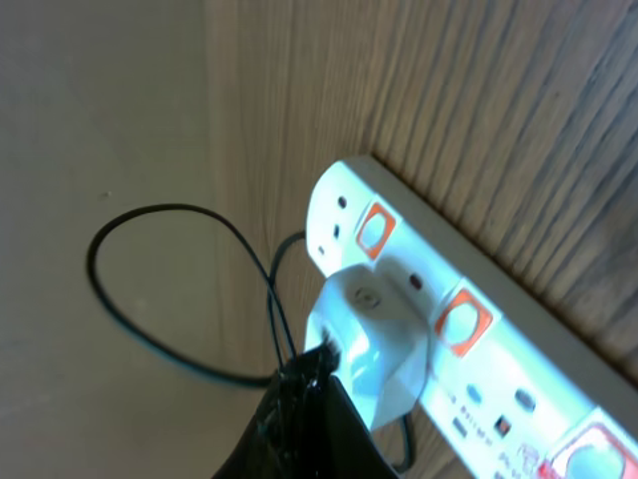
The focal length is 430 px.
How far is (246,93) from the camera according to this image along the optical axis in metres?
0.352

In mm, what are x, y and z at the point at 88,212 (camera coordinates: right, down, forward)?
(-252, -30, 467)

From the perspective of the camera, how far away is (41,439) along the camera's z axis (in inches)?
27.82

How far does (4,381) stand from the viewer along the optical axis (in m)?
0.577

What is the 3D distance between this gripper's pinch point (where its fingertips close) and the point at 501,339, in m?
0.076

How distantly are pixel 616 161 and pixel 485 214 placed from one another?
0.050 metres

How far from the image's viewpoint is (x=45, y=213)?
0.445 m

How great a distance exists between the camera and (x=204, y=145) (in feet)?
1.573

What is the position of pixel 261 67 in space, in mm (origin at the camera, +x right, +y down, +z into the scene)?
(-42, -126, 314)

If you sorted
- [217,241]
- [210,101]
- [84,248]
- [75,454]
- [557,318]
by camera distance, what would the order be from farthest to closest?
1. [75,454]
2. [217,241]
3. [84,248]
4. [210,101]
5. [557,318]

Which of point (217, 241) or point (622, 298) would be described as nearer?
point (622, 298)

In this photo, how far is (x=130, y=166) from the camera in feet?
1.494

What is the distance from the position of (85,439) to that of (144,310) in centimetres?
34.6

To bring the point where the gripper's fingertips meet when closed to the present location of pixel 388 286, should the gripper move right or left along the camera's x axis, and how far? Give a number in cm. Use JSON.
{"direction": "right", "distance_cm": 2.9}

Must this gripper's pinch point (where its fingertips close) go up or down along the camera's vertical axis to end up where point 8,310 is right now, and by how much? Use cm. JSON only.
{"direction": "down", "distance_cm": 5.0}

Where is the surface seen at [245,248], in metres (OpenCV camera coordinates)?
(-0.079, 0.009, 0.463)

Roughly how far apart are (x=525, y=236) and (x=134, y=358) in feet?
2.167

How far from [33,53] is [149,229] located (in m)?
0.224

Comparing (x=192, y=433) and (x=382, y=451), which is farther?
(x=192, y=433)

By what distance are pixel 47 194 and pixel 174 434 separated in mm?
651

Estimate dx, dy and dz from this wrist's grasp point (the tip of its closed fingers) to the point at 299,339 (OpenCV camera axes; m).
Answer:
(-0.016, 0.054, 0.287)

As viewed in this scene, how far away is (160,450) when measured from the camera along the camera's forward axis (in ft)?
3.014

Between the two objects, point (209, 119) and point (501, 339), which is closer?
point (501, 339)

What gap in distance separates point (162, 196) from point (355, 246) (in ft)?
1.177

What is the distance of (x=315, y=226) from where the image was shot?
0.236 metres

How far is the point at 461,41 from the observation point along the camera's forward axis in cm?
15.7

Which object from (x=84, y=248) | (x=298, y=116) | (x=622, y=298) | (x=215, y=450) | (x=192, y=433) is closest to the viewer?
(x=622, y=298)
